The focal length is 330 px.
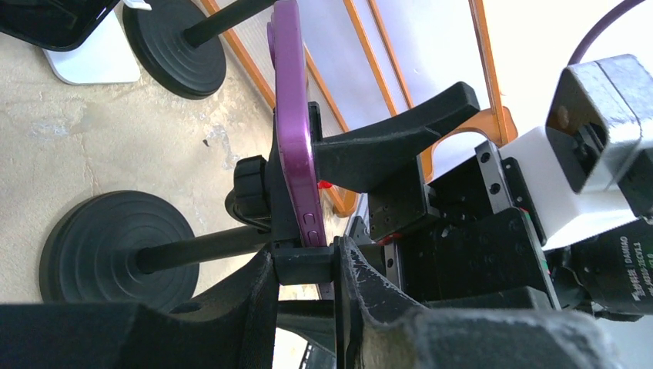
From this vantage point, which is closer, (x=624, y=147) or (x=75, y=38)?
(x=624, y=147)

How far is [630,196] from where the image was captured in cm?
12.7

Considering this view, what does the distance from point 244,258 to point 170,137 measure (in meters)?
0.148

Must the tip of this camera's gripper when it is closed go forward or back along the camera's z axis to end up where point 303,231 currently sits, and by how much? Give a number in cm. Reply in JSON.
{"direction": "back", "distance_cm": 3.0}

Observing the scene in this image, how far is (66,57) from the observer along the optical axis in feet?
0.767

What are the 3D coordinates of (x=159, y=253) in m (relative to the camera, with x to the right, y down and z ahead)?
(-0.123, 0.047, 0.234)

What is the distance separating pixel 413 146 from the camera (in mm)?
188

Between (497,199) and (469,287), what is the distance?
0.148 ft

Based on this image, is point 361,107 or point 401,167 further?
point 361,107

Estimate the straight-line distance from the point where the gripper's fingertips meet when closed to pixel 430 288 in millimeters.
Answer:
73

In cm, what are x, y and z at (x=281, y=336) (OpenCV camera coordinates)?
(-5.9, 17.6, 39.1)

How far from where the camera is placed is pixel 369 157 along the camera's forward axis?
0.625ft

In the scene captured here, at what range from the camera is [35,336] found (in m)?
0.032

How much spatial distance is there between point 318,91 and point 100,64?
1.306 feet

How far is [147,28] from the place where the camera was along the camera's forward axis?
0.293 metres

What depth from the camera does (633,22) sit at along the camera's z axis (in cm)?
53.9

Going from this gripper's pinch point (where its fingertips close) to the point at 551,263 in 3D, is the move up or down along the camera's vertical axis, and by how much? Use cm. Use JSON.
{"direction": "down", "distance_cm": 2.0}

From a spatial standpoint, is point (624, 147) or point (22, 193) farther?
point (22, 193)

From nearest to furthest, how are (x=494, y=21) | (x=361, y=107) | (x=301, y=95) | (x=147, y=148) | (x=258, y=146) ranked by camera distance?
(x=301, y=95) → (x=147, y=148) → (x=258, y=146) → (x=494, y=21) → (x=361, y=107)

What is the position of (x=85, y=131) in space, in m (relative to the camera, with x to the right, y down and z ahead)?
(-0.182, -0.042, 0.242)

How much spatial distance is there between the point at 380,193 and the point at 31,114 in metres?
0.235

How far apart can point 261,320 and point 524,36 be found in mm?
674

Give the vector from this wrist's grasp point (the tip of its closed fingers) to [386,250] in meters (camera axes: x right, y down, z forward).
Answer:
(0.043, 0.015, 0.062)

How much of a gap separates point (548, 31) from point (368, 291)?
0.667m

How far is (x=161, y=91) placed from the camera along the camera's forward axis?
1.017 ft

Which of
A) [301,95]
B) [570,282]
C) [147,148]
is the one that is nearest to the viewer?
[301,95]

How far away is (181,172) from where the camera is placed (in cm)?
31.2
